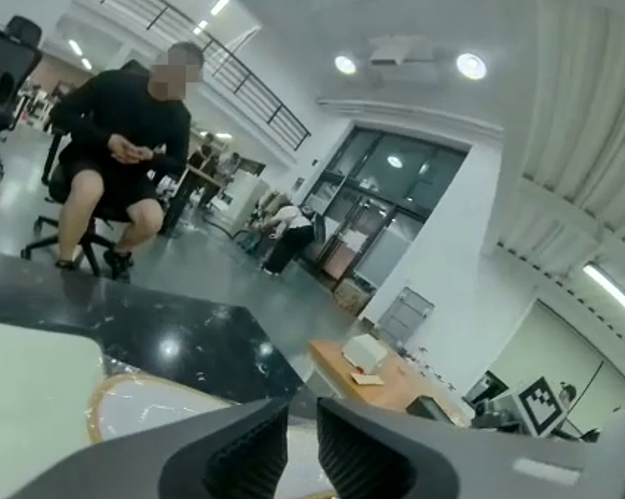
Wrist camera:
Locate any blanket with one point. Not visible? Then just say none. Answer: none
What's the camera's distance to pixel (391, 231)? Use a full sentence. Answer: The scene depth at pixel (391, 231) is 4.63 m.
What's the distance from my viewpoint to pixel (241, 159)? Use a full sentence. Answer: Pixel (241, 159) has a depth from the camera of 6.36 m.
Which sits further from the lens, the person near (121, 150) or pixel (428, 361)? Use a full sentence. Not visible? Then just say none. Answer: Out of pixel (428, 361) and the person near (121, 150), the one further from the camera is pixel (428, 361).
